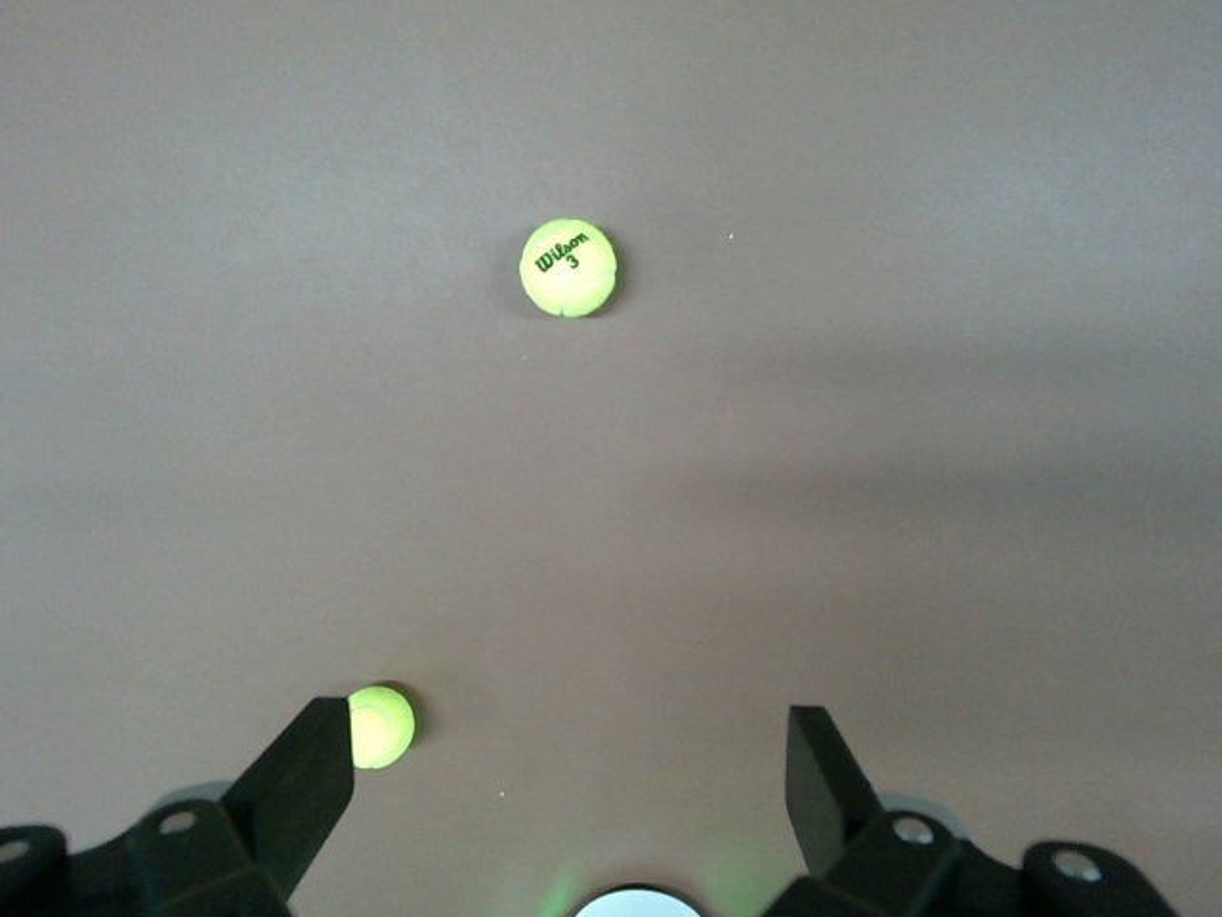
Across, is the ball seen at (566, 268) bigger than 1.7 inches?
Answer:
yes
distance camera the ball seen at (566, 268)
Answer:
around 19.9 inches
